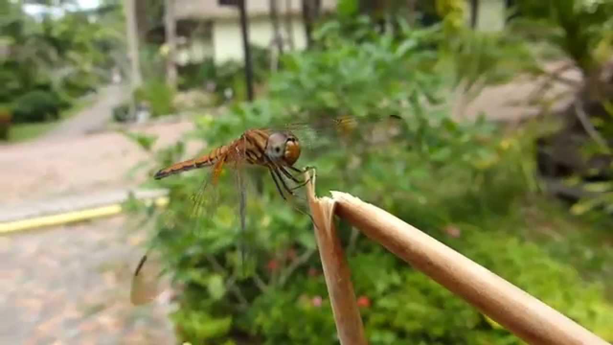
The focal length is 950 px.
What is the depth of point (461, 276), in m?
0.185
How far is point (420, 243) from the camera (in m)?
0.192
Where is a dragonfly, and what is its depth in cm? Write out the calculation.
Pixel: (238, 157)
Opposite edges: (133, 277), (348, 117)
Size in the image = √((348 − 133)² + (277 − 117)²) = 268 px
True size ≈ 6.2 cm
Depth = focal length × true size ÷ size in the image = 950 × 6.2 ÷ 268 = 22.0 cm
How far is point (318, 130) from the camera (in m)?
0.227
